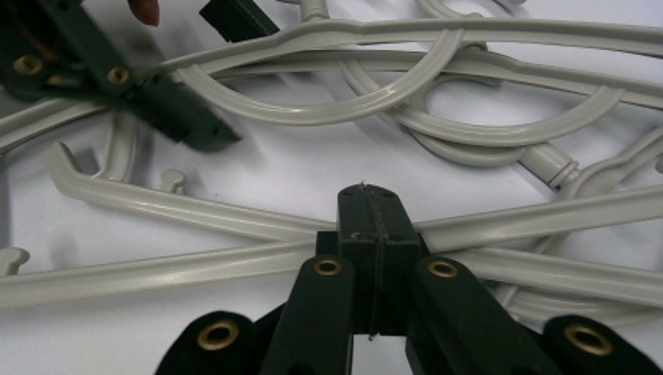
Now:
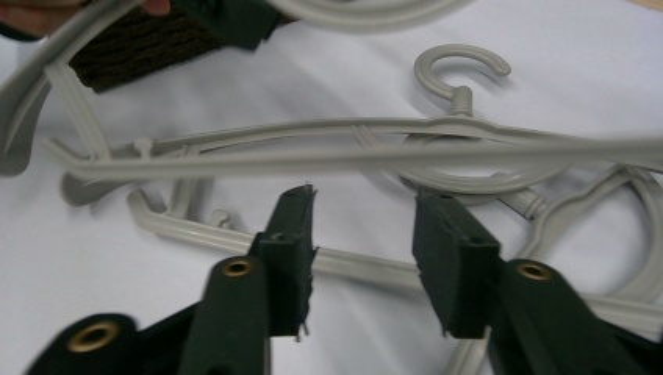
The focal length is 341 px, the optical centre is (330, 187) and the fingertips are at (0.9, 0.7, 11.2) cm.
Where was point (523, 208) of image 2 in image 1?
[547, 175]
